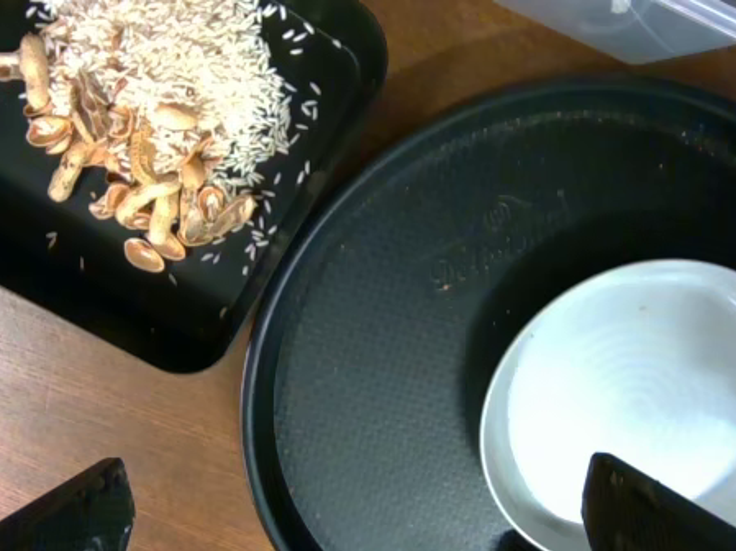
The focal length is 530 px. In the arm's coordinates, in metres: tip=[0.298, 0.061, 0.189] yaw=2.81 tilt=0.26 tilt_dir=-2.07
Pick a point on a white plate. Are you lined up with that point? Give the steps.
White plate: pixel (653, 371)
Spot straight below the gripper: (344, 284)
Gap right in the image ≈ 0.180 m
Gap up in the image ≈ -0.050 m
Image right, in the arm's axes = (cos(yaw), sin(yaw)) = (cos(2.81), sin(2.81)) = (-0.946, 0.326)
Image up, in the arm's axes = (-sin(yaw), cos(yaw)) = (-0.326, -0.946)
Move = gap right * image right + gap up * image up = 0.180 * (-0.946, 0.326) + (-0.050) * (-0.326, -0.946) = (-0.154, 0.106) m
Target = tip + move = (0.298, 0.061) + (-0.154, 0.106) = (0.144, 0.167) m
Length of the move = sqrt((-0.154)^2 + 0.106^2) = 0.187 m
Lined up (within 0.02 m)? 0.187 >= 0.02, so no
